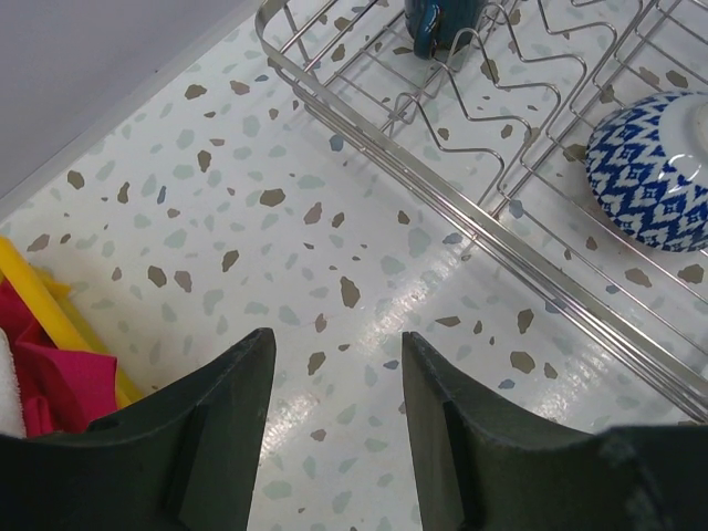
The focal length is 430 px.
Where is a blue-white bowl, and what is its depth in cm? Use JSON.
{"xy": [647, 149], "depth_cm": 27.2}
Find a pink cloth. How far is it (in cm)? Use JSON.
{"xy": [68, 386], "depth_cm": 25.7}
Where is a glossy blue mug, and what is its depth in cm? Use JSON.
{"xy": [434, 21], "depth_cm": 30.5}
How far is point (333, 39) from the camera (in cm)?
35.2
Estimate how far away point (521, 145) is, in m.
0.356
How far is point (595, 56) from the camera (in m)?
0.371
